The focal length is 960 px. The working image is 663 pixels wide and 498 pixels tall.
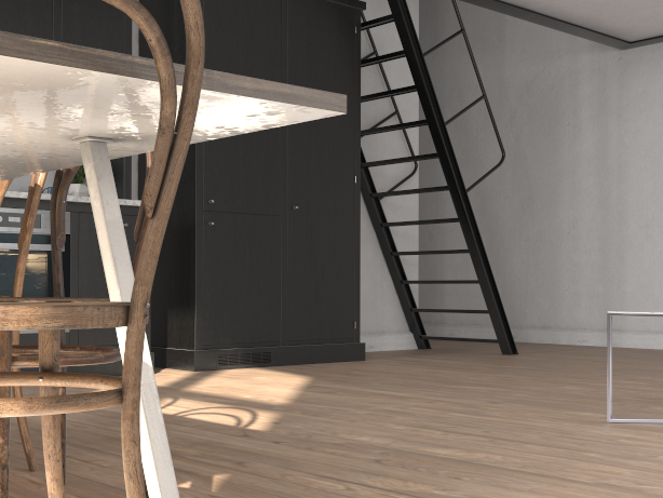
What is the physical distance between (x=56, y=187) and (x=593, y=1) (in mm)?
5453

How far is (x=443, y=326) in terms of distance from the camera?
941cm

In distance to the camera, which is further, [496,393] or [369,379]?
[369,379]

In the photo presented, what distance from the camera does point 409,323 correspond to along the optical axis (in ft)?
24.8

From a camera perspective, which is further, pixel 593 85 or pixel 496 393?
pixel 593 85

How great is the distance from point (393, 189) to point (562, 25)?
5.69ft

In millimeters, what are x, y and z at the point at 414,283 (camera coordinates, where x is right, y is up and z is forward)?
(621, -264, 7344)

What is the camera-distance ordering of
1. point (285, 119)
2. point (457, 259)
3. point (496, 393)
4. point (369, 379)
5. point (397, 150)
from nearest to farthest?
1. point (285, 119)
2. point (496, 393)
3. point (369, 379)
4. point (397, 150)
5. point (457, 259)

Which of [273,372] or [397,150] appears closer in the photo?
[273,372]

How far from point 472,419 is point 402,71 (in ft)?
15.0

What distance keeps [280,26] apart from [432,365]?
2.29 meters

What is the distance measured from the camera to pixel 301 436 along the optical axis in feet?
9.95

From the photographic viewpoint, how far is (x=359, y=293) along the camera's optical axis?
6.35 m

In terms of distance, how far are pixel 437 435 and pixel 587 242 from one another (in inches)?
221

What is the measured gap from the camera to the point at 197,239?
17.8ft

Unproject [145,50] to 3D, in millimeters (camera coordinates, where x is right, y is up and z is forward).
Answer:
(-1145, 1221, 5851)

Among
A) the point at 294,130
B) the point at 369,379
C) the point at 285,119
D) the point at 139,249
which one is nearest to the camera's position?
the point at 285,119

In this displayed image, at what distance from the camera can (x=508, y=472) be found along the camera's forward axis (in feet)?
8.20

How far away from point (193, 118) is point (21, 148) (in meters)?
0.77

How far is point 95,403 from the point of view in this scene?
1163 mm

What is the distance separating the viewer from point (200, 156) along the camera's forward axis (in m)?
5.47

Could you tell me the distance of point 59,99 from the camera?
140 cm

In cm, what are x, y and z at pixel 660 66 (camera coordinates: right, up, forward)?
(261, 145, 798)
